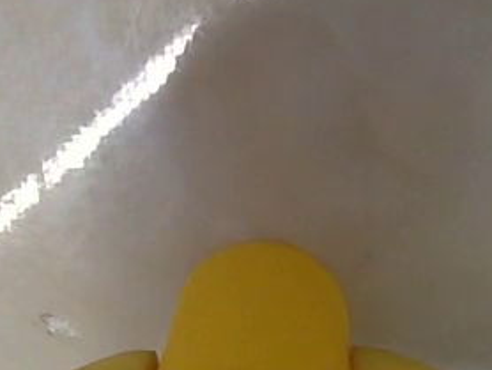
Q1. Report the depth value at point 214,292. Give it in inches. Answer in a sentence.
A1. Point 214,292 lies at roughly 3.5 in from the camera.

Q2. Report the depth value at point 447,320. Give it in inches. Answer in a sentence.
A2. Point 447,320 lies at roughly 3.8 in from the camera.

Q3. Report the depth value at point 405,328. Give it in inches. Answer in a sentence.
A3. Point 405,328 lies at roughly 3.9 in from the camera.

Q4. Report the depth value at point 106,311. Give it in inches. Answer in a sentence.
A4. Point 106,311 lies at roughly 4.2 in from the camera.

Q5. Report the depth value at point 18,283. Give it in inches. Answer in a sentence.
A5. Point 18,283 lies at roughly 4.3 in from the camera.

